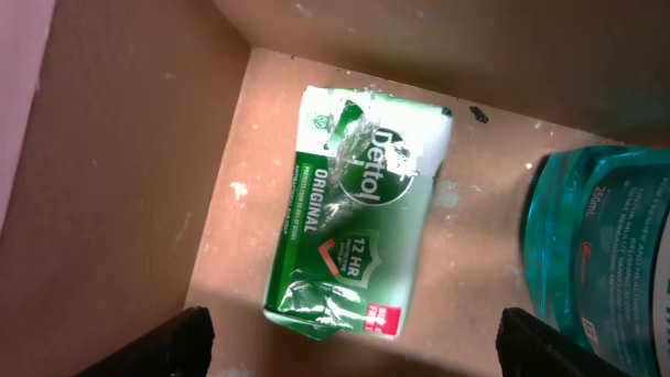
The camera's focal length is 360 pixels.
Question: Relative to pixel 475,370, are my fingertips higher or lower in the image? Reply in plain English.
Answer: In the image, the fingertips appear higher than pixel 475,370.

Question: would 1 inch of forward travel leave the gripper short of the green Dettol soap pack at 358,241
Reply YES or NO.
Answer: YES.

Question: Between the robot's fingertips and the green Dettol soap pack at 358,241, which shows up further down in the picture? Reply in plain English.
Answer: The robot's fingertips are further down in the picture.

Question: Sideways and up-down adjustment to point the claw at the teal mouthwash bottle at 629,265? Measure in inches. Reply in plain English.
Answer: You'd go 2.7 inches to the right and 0.8 inches up.

